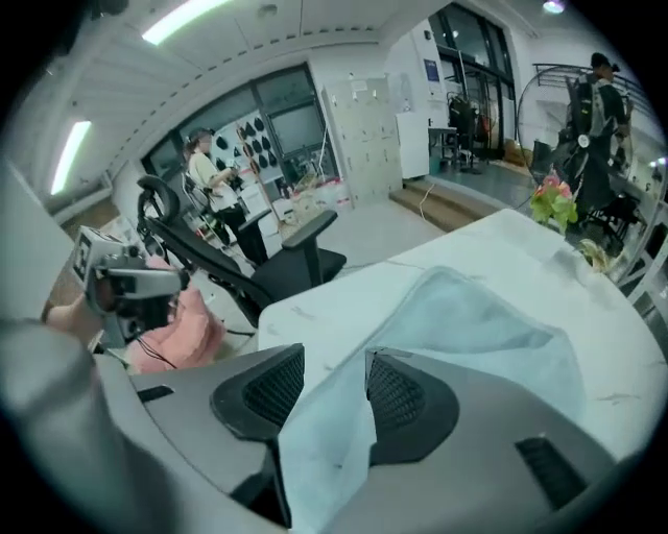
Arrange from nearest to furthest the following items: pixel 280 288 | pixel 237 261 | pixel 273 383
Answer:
pixel 273 383, pixel 280 288, pixel 237 261

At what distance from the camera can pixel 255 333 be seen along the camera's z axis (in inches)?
44.70

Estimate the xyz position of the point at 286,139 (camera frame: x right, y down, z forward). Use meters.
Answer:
(-0.831, -2.239, 2.154)

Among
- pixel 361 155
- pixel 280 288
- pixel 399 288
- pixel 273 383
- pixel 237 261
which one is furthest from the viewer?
pixel 237 261

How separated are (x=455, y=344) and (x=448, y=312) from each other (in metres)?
0.045

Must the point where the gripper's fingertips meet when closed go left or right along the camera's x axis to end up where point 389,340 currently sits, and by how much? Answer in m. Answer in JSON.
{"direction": "right", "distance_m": 0.074}

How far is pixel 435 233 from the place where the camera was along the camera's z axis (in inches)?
58.64

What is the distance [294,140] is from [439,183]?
245.5cm

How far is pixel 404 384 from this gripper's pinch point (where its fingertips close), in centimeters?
5.9

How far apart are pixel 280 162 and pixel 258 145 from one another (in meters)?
0.492

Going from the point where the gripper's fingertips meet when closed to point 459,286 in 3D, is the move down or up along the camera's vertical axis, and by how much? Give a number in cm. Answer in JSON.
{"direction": "up", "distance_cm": 3.0}

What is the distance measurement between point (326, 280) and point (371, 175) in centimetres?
212.6

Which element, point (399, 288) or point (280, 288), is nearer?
point (399, 288)

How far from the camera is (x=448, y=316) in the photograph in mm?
177

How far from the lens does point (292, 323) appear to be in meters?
0.232

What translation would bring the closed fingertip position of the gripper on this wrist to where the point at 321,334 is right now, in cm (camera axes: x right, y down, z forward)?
(-1.2, 3.5, 10.3)

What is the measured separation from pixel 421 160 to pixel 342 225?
171.8 centimetres

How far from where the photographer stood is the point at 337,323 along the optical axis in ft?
0.709

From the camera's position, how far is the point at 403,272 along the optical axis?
25.1 cm

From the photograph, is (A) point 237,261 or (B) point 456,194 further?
(A) point 237,261

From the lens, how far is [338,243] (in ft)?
6.003

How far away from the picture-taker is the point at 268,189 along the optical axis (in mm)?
2595

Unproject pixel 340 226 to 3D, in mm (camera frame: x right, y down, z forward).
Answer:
(73, -601, 2103)

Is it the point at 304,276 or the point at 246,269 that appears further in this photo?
the point at 246,269

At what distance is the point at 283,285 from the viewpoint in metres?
0.788

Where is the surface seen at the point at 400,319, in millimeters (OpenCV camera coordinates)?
(86, 65, 196)

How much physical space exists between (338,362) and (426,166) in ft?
9.974
